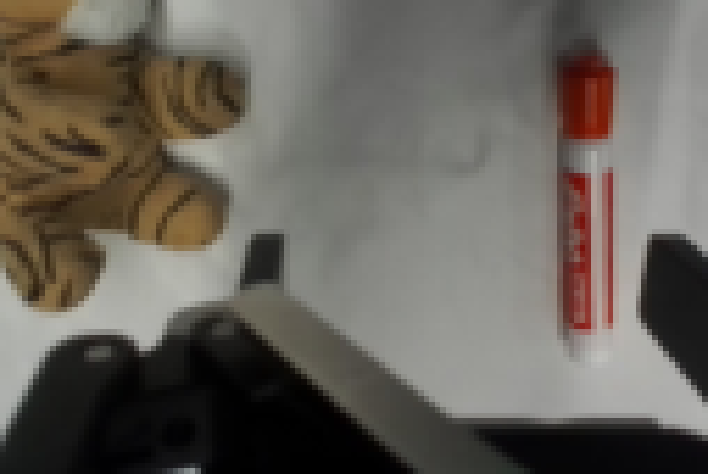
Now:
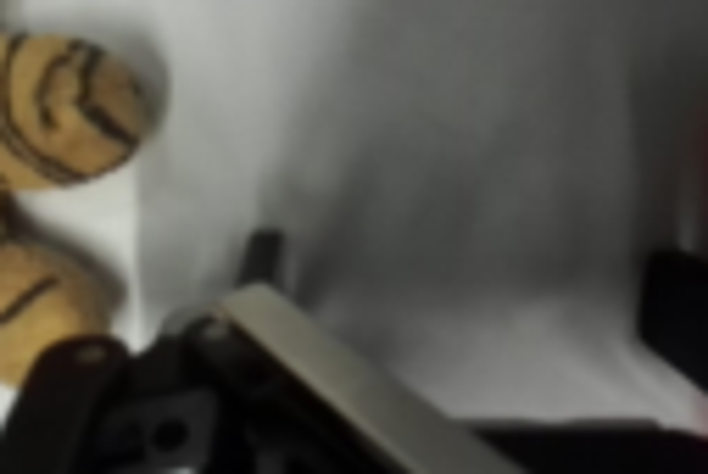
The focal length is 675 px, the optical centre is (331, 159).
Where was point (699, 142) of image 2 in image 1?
[545, 98]
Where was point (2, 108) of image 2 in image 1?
[177, 98]
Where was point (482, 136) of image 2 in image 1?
[427, 100]
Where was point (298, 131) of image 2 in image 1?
[325, 101]
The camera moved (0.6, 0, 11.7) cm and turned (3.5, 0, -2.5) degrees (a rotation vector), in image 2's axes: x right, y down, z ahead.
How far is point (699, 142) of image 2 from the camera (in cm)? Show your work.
Match in image 1: (545, 98)
Lens distortion: small
With the camera's turn undone = (545, 98) rotated by (-3.5, 0, 2.5) degrees = (546, 149)
Parallax in x = 546 - 699 = -153 px
Pixels from centre = 546 - 331 = 215 px
Depth = (focal length * move right - pixels from centre * move ahead) / parallax = (675 * 0.6 - 215 * 11.7) / (-153) = (405 - 2515.5) / (-153) = -2110.5 / (-153) = 13.8 cm
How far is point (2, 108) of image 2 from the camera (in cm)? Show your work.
Match in image 1: (177, 98)
Lens distortion: small
With the camera's turn undone = (177, 98) rotated by (-3.5, 0, 2.5) degrees = (180, 133)
Parallax in x = 180 - 2 = 178 px
Pixels from centre = 180 - 331 = -151 px
Depth = (focal length * move right - pixels from centre * move ahead) / parallax = (675 * 0.6 - (-151) * 11.7) / 178 = (405 - (-1766.7)) / 178 = 2171.7 / 178 = 12.2 cm
